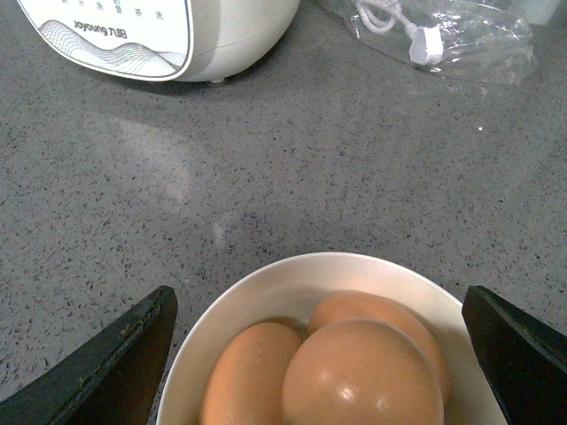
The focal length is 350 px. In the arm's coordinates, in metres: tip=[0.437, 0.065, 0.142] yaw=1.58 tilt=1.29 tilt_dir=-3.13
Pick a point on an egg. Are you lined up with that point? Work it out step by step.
Egg: pixel (357, 372)
Going straight down, the gripper lands at: (307, 339)
Gap right in the picture ≈ 0.014 m
Gap up in the picture ≈ -0.015 m
Picture right, in the arm's axes = (cos(yaw), sin(yaw)) = (cos(1.58), sin(1.58)) = (-0.009, 1.000)
Picture up, in the arm's axes = (-sin(yaw), cos(yaw)) = (-1.000, -0.009)
Move = gap right × picture right + gap up × picture up = 0.014 × (-0.009, 1.000) + (-0.015) × (-1.000, -0.009) = (0.015, 0.014) m
New position = tip + move = (0.437, 0.065) + (0.015, 0.014) = (0.452, 0.079) m
Distance to move = √(0.015² + 0.014²) = 0.021 m
Lined up (within 0.02 m)? 0.021 ≥ 0.02, so no
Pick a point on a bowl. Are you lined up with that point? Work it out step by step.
Bowl: pixel (284, 291)
Going straight down, the gripper lands at: (307, 339)
Gap right in the picture ≈ -0.008 m
Gap up in the picture ≈ 0.020 m
Picture right, in the arm's axes = (cos(yaw), sin(yaw)) = (cos(1.58), sin(1.58)) = (-0.009, 1.000)
Picture up, in the arm's axes = (-sin(yaw), cos(yaw)) = (-1.000, -0.009)
Move = gap right × picture right + gap up × picture up = -0.008 × (-0.009, 1.000) + 0.020 × (-1.000, -0.009) = (-0.020, -0.008) m
New position = tip + move = (0.437, 0.065) + (-0.020, -0.008) = (0.417, 0.057) m
Distance to move = √((-0.020)² + (-0.008)²) = 0.022 m
Lined up (within 0.02 m)? 0.022 ≥ 0.02, so no
